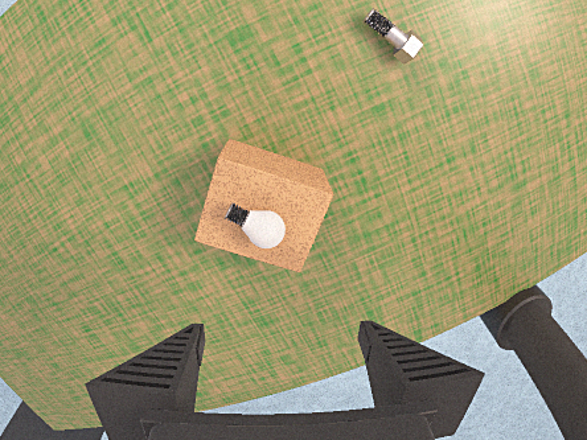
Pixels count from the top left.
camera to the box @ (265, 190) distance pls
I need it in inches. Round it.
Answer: Approximately 10 in
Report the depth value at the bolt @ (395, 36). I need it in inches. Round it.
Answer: Approximately 10 in
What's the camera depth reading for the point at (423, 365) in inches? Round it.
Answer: Approximately 5 in
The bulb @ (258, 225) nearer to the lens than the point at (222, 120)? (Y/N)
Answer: Y
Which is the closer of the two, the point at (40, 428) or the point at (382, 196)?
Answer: The point at (382, 196)
